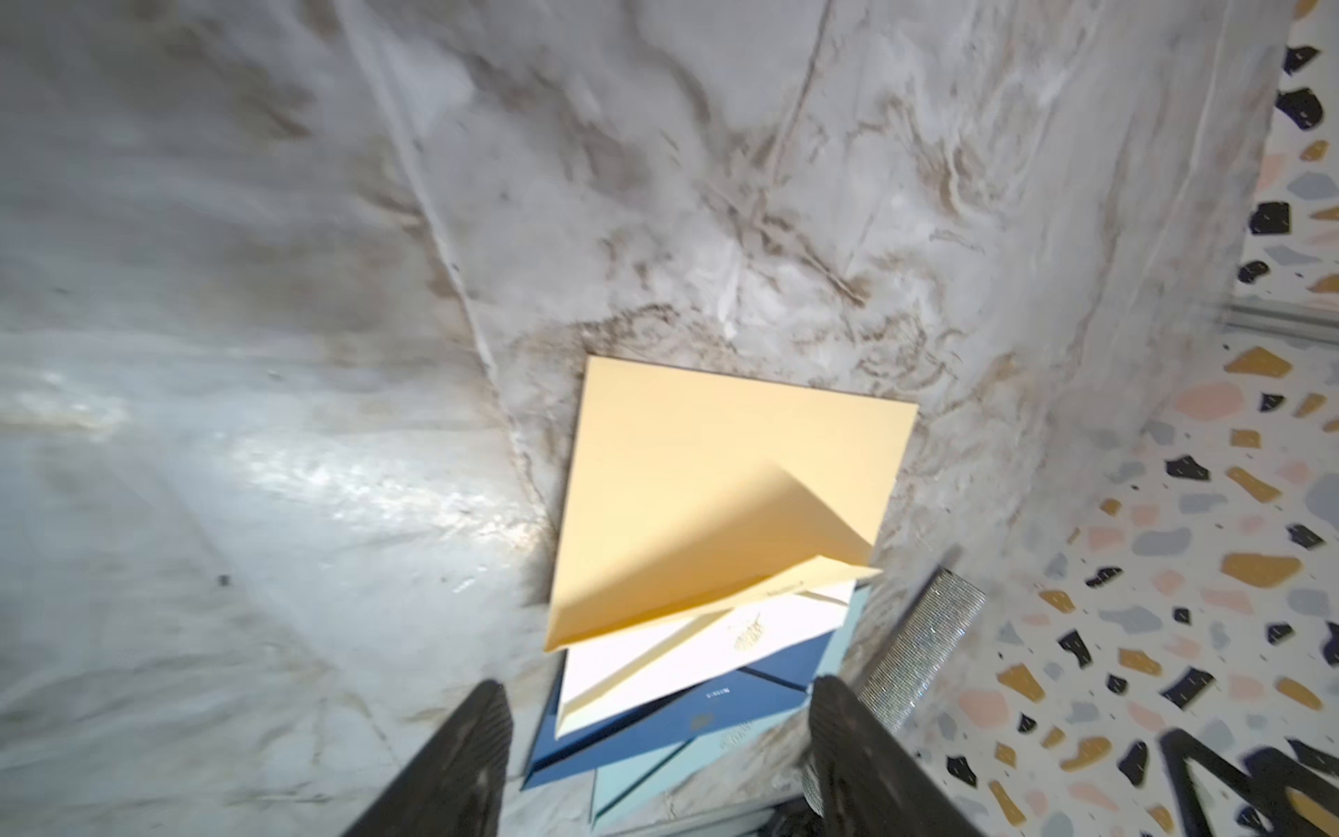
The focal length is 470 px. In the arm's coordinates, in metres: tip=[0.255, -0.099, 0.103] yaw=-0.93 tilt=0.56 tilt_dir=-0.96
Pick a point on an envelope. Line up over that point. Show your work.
Envelope: pixel (634, 780)
Spot straight below the gripper: (522, 480)
Gap right in the picture ≈ 0.039 m
Gap up in the picture ≈ -0.215 m
Picture right, in the arm's axes = (cos(yaw), sin(yaw)) = (cos(-0.93), sin(-0.93)) = (0.598, -0.802)
Picture up, in the arm's axes = (-sin(yaw), cos(yaw)) = (0.802, 0.598)
Move = gap right × picture right + gap up × picture up = 0.039 × (0.598, -0.802) + (-0.215) × (0.802, 0.598) = (-0.149, -0.160) m
Goal = tip + move = (0.255, -0.099) + (-0.149, -0.160) = (0.106, -0.259) m
Length of the move = √((-0.149)² + (-0.160)²) = 0.219 m
Lined up already (within 0.02 m)? 0.219 ≥ 0.02, so no
